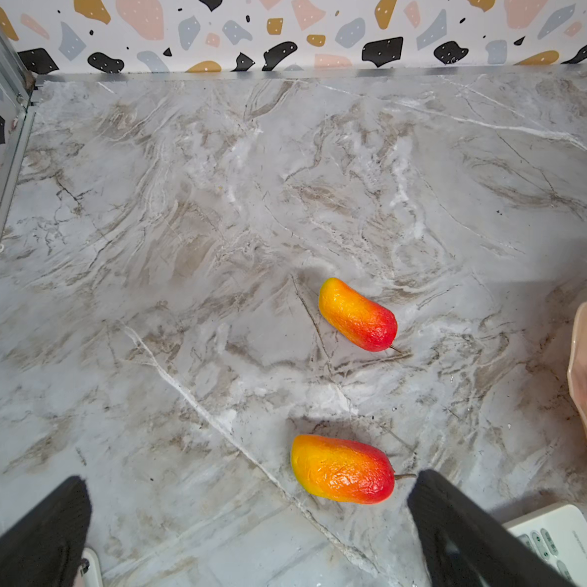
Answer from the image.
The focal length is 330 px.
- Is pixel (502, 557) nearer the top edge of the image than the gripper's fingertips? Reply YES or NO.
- NO.
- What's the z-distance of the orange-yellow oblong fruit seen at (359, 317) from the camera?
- Roughly 29.9 centimetres.
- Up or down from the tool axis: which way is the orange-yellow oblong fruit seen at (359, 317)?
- Down.
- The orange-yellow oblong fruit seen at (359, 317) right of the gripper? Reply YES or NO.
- YES.
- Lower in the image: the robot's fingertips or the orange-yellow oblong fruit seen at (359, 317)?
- The robot's fingertips.
